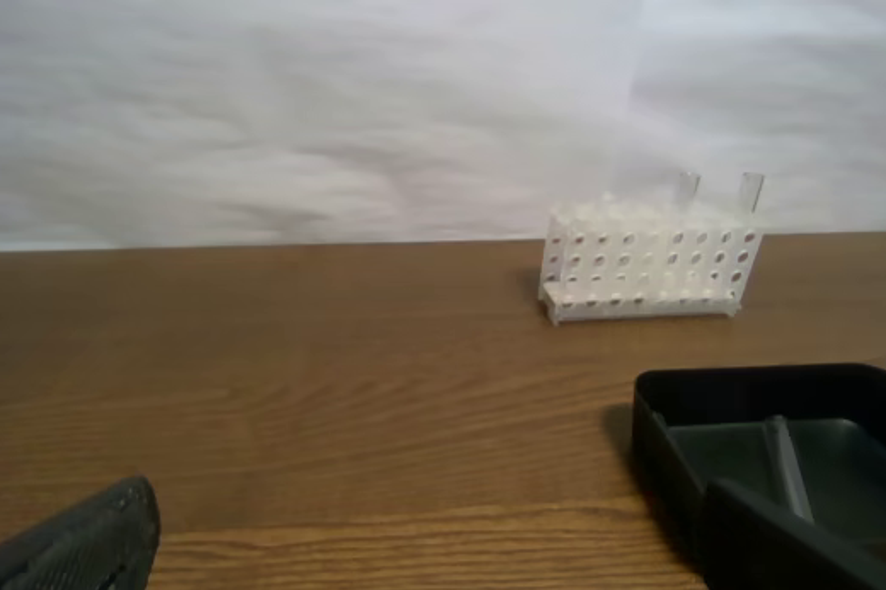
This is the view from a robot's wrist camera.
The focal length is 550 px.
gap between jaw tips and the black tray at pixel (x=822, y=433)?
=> 385 mm
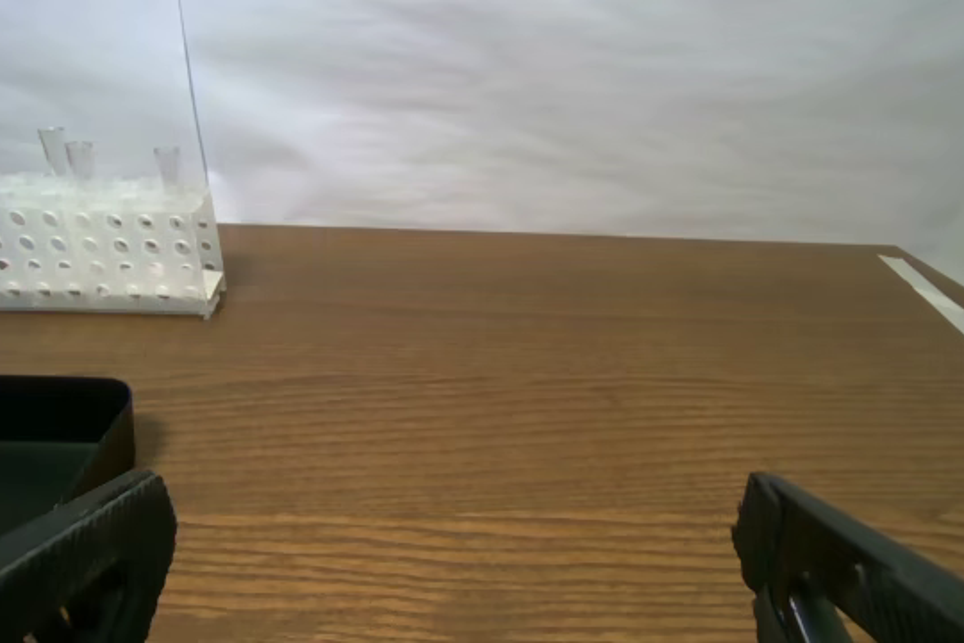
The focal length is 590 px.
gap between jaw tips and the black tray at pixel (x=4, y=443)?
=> 346 mm
